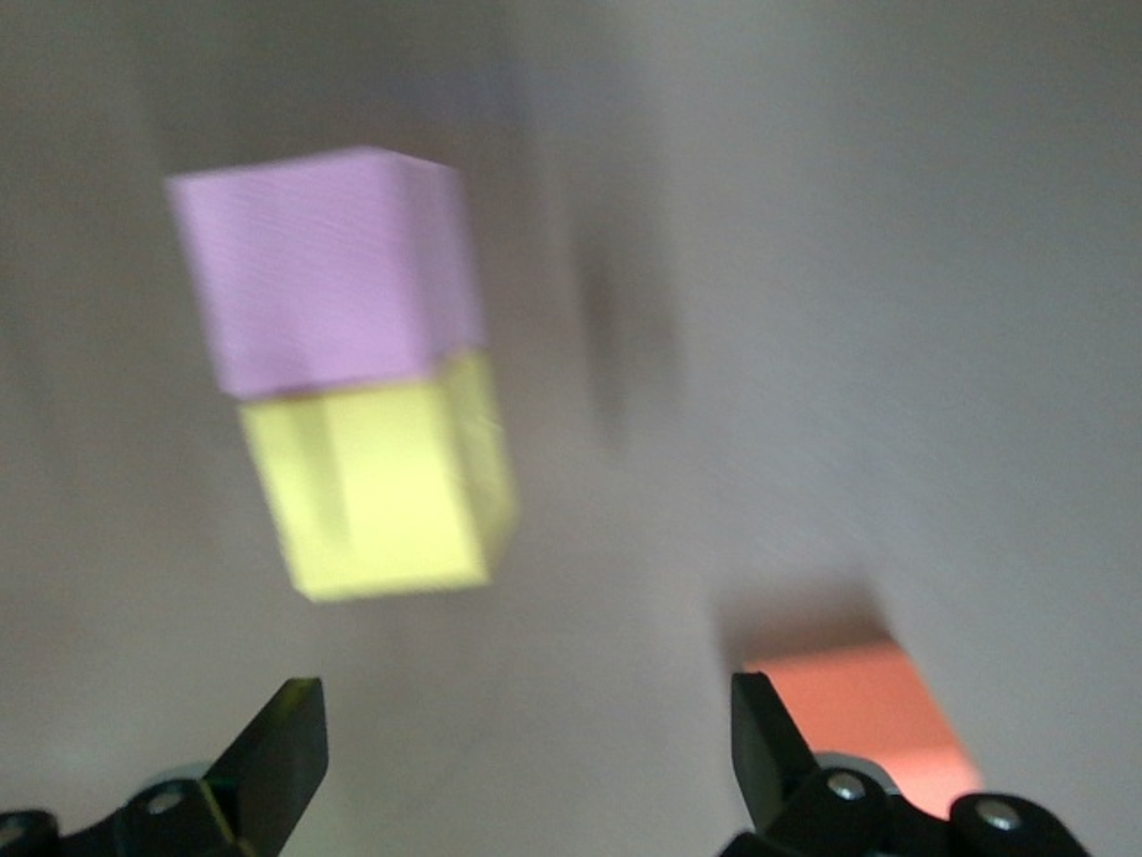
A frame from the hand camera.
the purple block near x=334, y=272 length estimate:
3.5 inches.
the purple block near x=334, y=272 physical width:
2.4 inches.
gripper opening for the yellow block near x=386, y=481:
3.4 inches.
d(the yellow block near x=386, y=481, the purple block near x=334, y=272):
2.4 inches.
